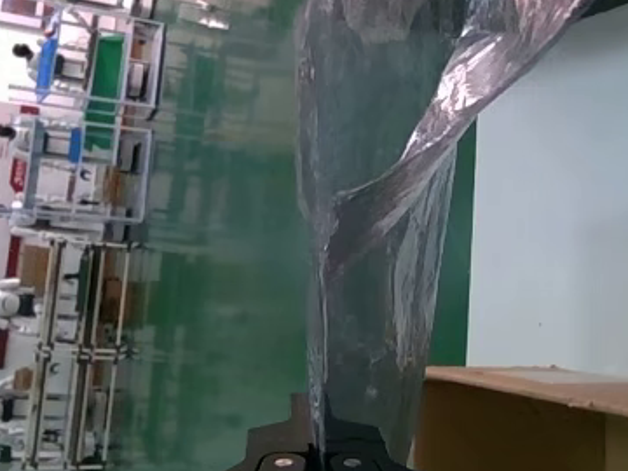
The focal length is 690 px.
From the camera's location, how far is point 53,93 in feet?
19.001

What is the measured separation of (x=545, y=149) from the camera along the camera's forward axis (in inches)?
22.59

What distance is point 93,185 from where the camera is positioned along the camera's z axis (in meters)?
5.999

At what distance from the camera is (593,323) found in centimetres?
51.6

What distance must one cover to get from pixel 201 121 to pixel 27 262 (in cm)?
228.8

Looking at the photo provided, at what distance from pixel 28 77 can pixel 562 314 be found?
6.332m

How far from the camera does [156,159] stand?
6.057 meters

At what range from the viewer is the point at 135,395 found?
573.1 centimetres

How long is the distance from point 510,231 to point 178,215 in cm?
467.5

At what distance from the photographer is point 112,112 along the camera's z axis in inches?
231.82

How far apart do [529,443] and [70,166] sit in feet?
19.461

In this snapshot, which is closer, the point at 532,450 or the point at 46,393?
the point at 532,450

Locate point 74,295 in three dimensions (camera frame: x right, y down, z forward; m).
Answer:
(-2.118, 0.525, 6.027)

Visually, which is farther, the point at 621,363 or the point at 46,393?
the point at 46,393

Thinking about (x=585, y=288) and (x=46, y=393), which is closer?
(x=585, y=288)

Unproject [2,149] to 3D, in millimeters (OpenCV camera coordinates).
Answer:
(-2812, -777, 6001)

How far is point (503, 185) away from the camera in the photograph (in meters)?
0.620

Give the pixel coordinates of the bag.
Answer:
[384, 117]
